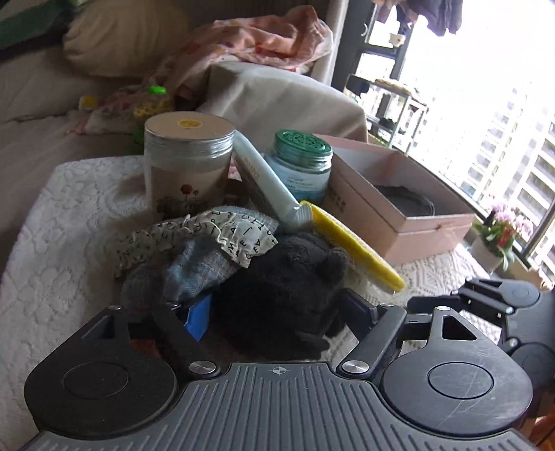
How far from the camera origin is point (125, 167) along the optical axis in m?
0.292

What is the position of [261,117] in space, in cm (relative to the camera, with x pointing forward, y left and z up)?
(35.4, 2.4, 16.4)

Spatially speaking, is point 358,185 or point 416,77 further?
point 416,77

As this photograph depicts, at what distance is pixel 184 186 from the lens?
0.588 feet

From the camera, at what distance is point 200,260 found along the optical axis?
122mm

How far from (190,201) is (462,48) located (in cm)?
265.1

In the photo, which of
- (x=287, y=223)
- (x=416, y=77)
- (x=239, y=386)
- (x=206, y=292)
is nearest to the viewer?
(x=239, y=386)

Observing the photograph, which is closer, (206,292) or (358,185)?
(206,292)

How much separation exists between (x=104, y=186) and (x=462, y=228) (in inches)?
18.35

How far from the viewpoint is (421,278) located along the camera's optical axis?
263 millimetres

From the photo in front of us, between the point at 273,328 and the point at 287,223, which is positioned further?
the point at 287,223

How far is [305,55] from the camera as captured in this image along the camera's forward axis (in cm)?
51.0

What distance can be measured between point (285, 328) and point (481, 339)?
8.6 cm

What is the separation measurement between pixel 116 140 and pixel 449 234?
65.8cm

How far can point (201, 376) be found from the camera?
2.28 inches

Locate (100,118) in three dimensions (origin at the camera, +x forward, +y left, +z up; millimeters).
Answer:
(503, 456, 284)

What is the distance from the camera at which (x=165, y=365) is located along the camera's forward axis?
58 mm

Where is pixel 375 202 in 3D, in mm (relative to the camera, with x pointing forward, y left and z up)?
(246, -97, 27)

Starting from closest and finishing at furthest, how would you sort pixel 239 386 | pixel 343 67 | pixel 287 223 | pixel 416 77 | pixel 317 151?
pixel 239 386, pixel 287 223, pixel 317 151, pixel 343 67, pixel 416 77

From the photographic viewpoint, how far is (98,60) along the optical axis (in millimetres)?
535

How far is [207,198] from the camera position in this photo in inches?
7.74

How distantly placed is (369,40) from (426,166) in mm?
1672

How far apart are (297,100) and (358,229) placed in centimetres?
22.0
